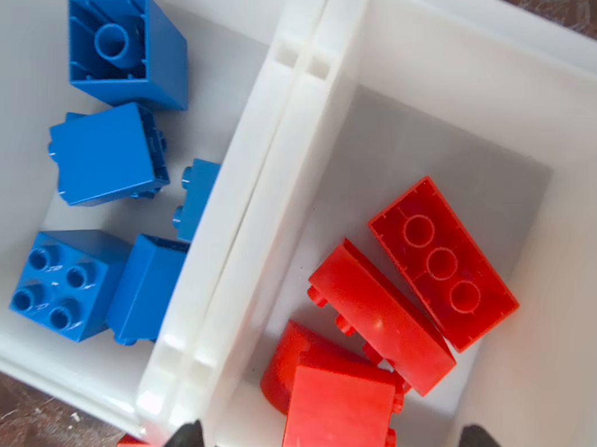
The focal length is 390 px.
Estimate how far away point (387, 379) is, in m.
0.15
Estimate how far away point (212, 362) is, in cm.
11.1
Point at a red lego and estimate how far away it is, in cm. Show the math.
Pixel: (425, 240)
Edges: (397, 200), (489, 330)
Apparent span = sqrt((489 - 397)^2 + (330 - 200)^2) = 159 px
Actual span ≈ 6.4 cm
Depth = focal length * actual span / apparent span = 390 * 6.4 / 159 = 15.7 cm
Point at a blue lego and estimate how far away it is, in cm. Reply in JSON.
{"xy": [71, 273], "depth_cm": 15.0}
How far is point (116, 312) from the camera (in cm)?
15.9
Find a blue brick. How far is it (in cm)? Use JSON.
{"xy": [151, 273], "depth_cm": 15.7}
